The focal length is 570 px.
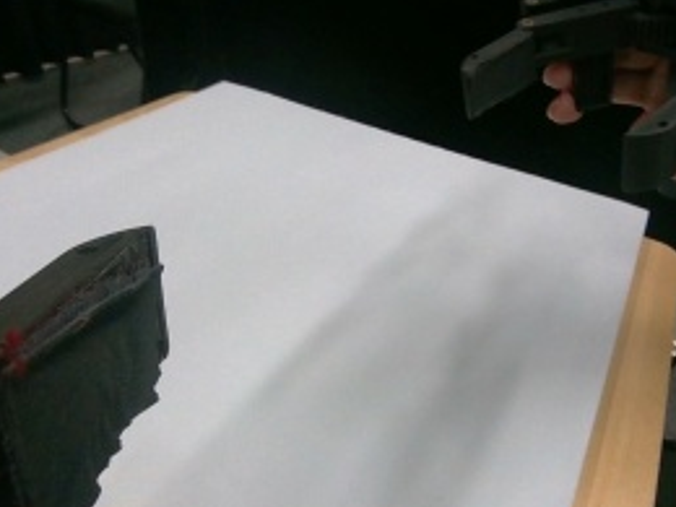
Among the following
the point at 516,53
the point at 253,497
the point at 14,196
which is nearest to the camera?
the point at 516,53

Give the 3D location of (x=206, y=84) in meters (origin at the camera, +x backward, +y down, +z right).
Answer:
(-1.618, -0.481, -0.370)

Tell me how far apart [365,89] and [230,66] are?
0.46 metres

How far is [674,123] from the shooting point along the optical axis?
0.17 m

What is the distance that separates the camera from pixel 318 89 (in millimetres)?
1358

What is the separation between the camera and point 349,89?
1.29m

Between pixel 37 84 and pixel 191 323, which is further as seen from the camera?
pixel 37 84

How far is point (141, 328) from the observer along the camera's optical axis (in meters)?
0.09

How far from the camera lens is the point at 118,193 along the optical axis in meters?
0.48

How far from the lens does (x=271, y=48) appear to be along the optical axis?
4.594 feet

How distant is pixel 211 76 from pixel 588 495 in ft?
5.01

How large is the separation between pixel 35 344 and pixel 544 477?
28.4 cm

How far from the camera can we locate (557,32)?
23.5 centimetres

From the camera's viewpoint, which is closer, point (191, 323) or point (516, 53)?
point (516, 53)

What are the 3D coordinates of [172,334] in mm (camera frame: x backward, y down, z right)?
(-356, 49, -101)

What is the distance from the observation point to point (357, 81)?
49.77 inches

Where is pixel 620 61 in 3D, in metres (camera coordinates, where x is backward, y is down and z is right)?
(-0.267, -0.095, 0.140)

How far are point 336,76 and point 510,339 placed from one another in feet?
3.45

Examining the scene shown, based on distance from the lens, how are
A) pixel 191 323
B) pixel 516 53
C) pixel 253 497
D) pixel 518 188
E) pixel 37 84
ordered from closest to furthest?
pixel 516 53 < pixel 253 497 < pixel 191 323 < pixel 518 188 < pixel 37 84

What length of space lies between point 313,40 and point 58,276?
1.32 meters

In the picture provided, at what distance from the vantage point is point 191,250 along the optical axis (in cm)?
42.4

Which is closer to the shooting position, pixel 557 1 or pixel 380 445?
pixel 557 1

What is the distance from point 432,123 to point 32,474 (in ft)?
3.89
